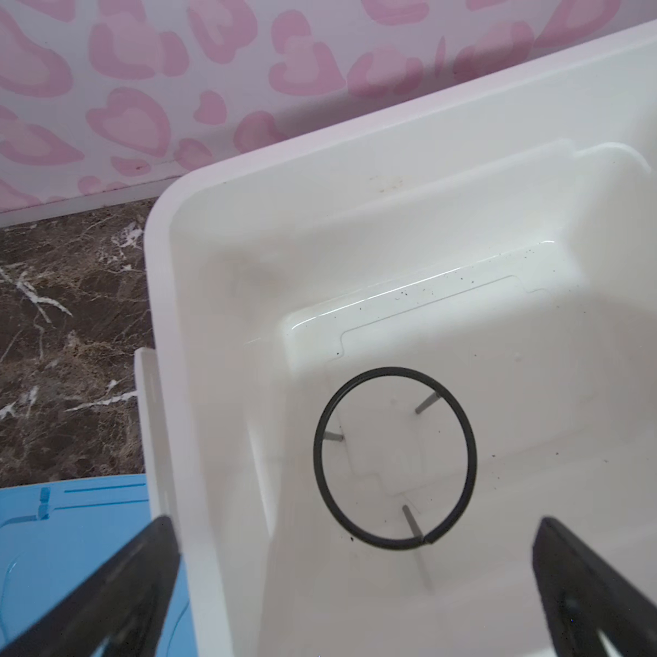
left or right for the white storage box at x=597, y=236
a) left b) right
b
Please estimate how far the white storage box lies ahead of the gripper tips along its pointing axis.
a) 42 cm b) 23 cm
b
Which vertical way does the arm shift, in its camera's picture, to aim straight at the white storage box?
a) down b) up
b
